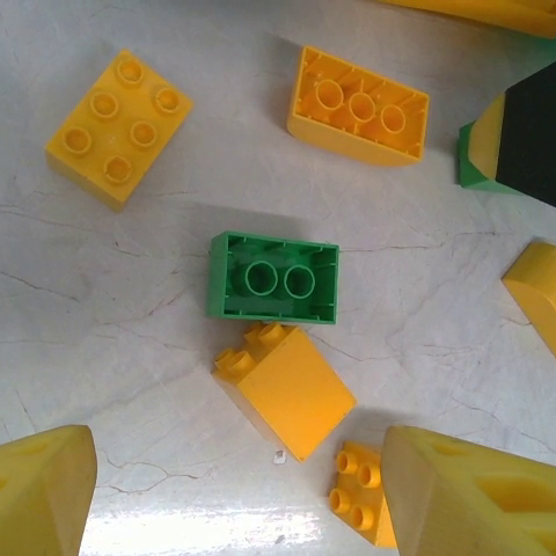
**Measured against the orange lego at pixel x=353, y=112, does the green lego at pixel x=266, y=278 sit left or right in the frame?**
Left

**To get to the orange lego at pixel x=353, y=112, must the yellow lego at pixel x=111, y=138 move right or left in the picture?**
Right

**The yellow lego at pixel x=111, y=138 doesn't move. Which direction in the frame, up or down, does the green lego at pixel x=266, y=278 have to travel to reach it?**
Up

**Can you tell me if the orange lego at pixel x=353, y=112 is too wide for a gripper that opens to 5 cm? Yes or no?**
No

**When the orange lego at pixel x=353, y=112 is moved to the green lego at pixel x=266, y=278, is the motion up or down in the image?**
Down

